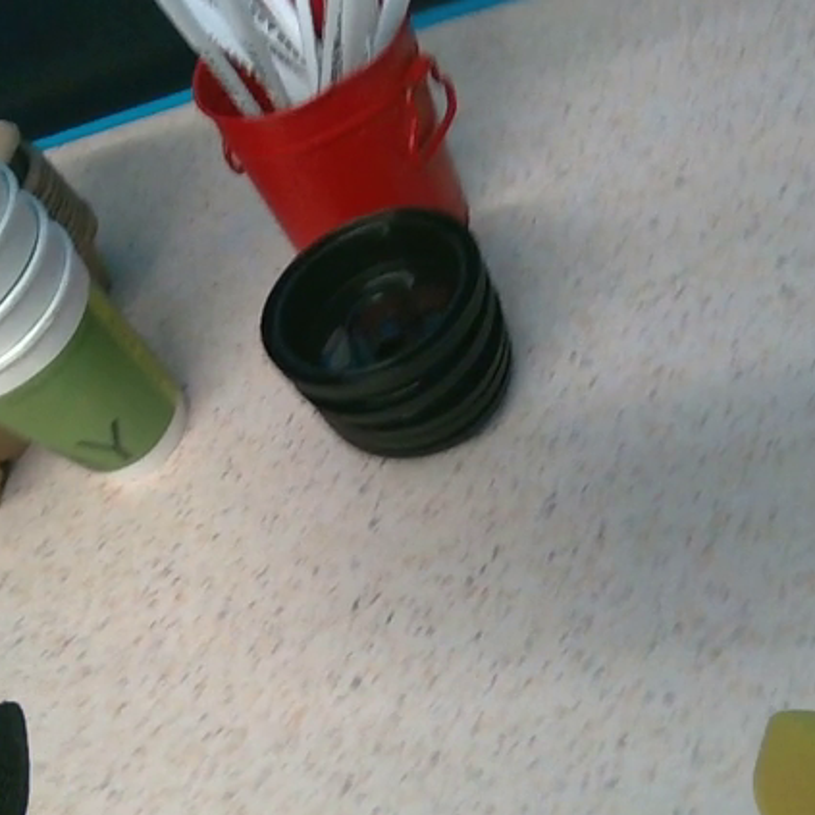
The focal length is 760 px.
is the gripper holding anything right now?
no, nothing
Tell me how far the end effector's fingertips are from the spot at (388,332). Use inches. Round it.
9in.
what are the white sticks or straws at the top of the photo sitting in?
in the red bucket
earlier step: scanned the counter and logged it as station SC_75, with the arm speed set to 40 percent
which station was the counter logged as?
the counter was logged as station SC_75.
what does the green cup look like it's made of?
it looks like it's made of paper.
